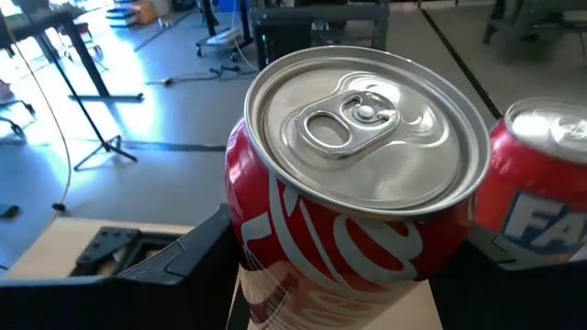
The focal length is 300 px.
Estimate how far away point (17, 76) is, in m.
2.874
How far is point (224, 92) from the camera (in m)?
2.732
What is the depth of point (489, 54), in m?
2.980
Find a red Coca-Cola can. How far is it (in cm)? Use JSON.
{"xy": [533, 191], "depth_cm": 13.8}
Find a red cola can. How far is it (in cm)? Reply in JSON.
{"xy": [358, 152], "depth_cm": 7.3}
